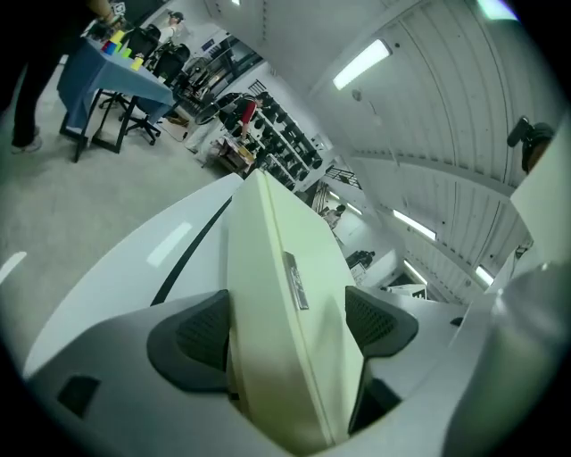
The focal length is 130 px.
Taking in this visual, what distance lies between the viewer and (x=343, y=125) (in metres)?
2.789

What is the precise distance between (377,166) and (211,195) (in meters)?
3.810

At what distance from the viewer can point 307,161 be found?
9.402ft

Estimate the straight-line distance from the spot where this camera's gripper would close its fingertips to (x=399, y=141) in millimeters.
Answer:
2938

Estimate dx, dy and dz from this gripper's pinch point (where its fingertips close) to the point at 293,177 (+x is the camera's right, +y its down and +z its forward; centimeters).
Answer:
(12.0, -114.8, 287.5)

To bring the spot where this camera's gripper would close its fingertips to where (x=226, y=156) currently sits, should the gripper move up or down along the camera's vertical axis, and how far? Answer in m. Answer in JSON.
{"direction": "up", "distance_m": 1.387}

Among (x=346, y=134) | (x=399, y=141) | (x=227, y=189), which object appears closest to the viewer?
(x=227, y=189)

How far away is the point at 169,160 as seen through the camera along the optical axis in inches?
52.27

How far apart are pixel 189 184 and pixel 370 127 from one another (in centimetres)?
327.6

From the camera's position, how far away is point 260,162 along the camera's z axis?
2.394 metres

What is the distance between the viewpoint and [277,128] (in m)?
2.491

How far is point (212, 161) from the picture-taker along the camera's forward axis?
245.5cm

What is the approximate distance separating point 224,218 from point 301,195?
151.27 inches

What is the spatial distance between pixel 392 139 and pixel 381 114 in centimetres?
50.0

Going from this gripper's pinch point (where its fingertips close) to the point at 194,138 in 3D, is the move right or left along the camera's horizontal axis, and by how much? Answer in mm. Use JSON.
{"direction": "left", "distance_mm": 1603}

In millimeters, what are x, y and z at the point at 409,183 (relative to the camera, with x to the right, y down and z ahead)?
(2549, -867, 2177)

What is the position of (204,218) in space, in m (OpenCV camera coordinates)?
(-0.119, -0.010, 0.176)

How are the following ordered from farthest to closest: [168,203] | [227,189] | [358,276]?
[168,203] → [358,276] → [227,189]

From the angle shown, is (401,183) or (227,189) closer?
(227,189)

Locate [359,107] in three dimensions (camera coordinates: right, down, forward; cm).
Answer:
(135.3, -222.3, 189.0)

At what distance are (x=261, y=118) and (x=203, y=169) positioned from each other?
150.9cm

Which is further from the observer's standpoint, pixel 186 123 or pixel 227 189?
pixel 186 123

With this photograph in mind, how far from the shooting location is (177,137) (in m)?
1.794

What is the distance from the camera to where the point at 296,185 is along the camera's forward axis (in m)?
3.350

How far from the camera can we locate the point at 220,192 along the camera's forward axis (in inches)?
10.35

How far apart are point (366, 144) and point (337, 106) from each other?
1083mm

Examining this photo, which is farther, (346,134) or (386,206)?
(386,206)
